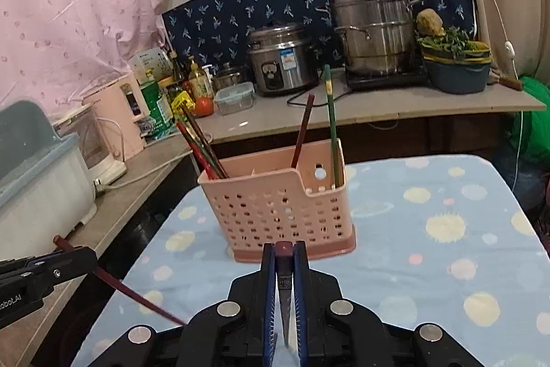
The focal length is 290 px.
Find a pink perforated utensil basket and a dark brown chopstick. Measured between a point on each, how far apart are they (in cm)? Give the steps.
Pink perforated utensil basket: at (266, 201), depth ≈ 35.5 cm
Dark brown chopstick: at (302, 134), depth ≈ 36.4 cm
Offset in the image plane ≈ 9.6 cm
Depth offset = 36.4 - 35.5 = 0.9 cm
Total distance = sqrt(offset in the image plane^2 + depth offset^2) = sqrt(9.6^2 + 0.9^2) = 9.6 cm
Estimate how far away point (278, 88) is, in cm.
101.1
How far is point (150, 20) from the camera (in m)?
1.079
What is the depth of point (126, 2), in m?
0.916
